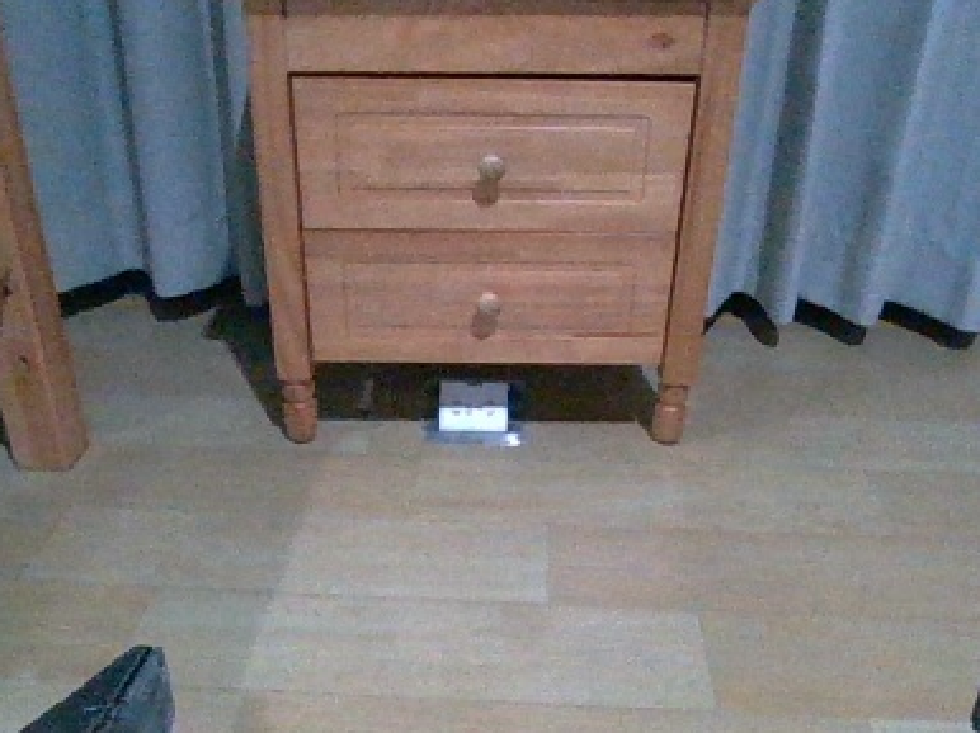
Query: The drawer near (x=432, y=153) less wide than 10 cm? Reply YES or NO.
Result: NO.
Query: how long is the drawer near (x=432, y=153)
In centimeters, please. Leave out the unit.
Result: 37.1
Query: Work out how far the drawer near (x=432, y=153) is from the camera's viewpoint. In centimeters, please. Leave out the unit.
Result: 97.3
